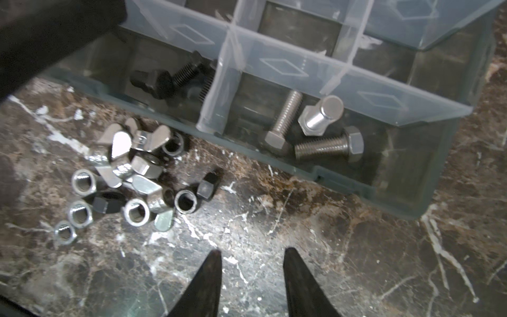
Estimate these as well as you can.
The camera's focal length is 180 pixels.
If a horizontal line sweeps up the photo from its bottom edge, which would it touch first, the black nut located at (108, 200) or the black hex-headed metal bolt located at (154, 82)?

the black nut

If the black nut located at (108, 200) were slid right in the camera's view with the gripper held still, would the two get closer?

yes

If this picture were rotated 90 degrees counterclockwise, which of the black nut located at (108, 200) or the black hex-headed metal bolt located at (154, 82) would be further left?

the black hex-headed metal bolt

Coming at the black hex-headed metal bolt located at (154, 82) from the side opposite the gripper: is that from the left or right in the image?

left

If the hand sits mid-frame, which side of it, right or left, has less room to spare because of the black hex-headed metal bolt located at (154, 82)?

left

